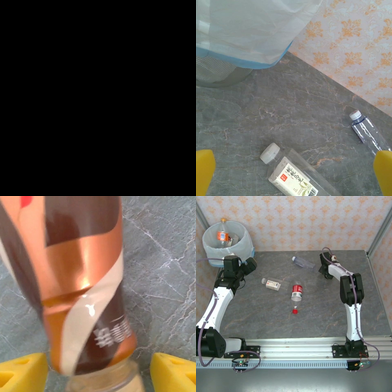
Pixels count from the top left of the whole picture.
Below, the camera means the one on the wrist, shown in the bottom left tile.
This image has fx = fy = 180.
claw tip to the brown-and-orange labelled bottle located at <74, 276> distance (millimetres): 53
